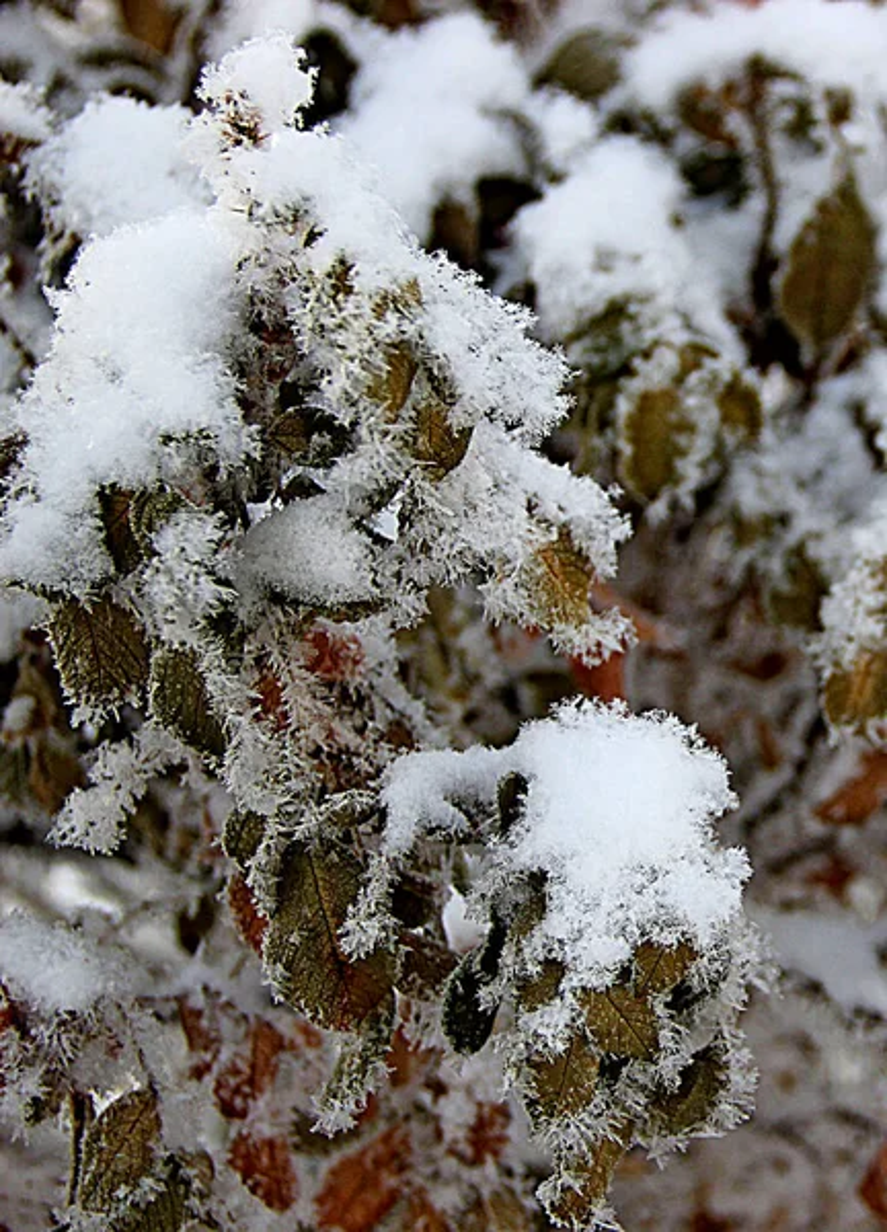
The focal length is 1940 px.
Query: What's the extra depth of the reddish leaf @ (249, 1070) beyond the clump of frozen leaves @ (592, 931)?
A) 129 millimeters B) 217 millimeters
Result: A)
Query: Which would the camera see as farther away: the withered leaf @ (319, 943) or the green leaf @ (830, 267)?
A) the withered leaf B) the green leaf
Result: B)
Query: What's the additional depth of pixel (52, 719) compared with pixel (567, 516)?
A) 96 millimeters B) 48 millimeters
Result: A)
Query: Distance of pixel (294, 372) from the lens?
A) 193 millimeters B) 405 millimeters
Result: B)
